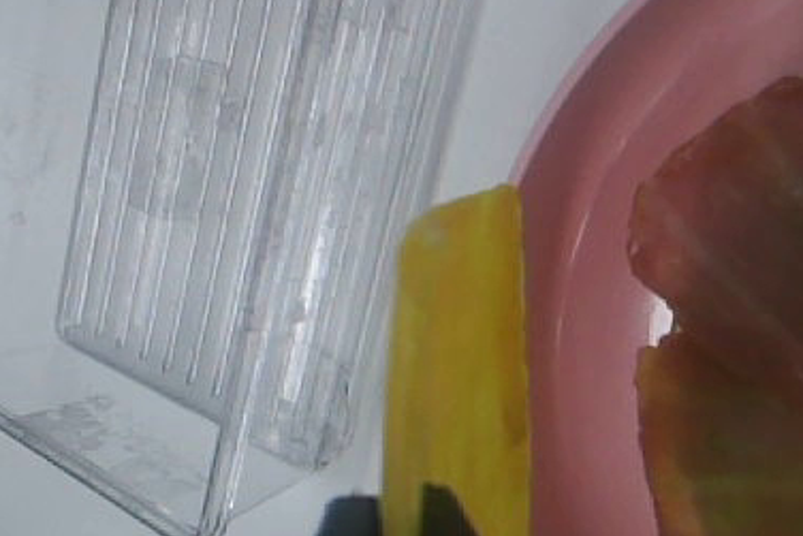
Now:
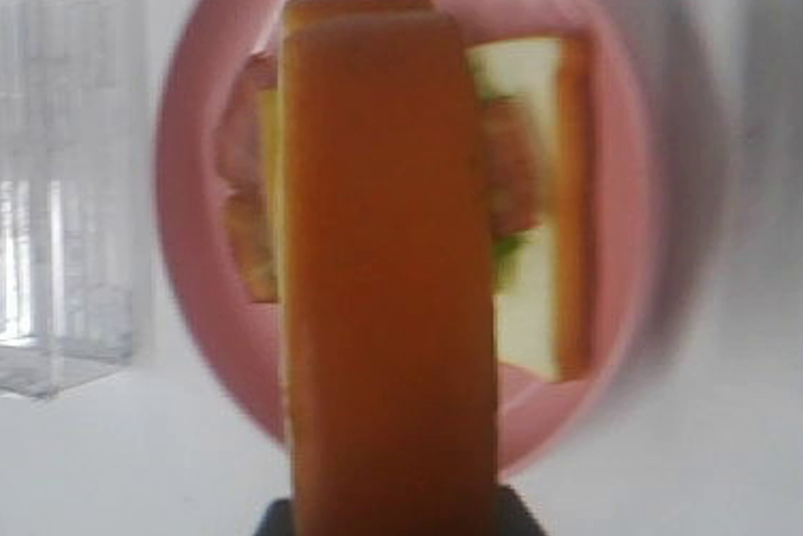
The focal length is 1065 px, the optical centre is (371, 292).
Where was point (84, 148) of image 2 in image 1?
[325, 121]
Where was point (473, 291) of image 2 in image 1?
moved
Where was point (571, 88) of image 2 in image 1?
out of view
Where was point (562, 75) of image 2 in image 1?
out of view
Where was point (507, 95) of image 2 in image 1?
out of view
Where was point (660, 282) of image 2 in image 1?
out of view
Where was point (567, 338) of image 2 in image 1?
out of view
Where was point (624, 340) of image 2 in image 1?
out of view
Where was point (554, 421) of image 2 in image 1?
out of view
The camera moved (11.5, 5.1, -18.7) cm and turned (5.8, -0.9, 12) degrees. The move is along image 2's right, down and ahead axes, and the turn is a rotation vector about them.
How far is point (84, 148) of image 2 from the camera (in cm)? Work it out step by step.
Same point in image 1: (325, 121)
Lens distortion: small
Corrected for the turn = (325, 121) rotated by (-5.8, 0.9, -12) degrees = (319, 241)
Shift in x = 319 - 84 = 235 px
Pixels from centre = 319 - 371 = -52 px
Depth = (focal length · move right - pixels from centre · move ahead) / shift = (1065 · 11.5 - (-52) · (-18.7)) / 235 = (12247.5 - 972.4) / 235 = 11275.1 / 235 = 48.0 cm
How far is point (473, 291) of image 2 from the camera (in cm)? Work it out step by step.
Same point in image 1: it moved, so can't triangulate
Depth ≈ 9.4 cm
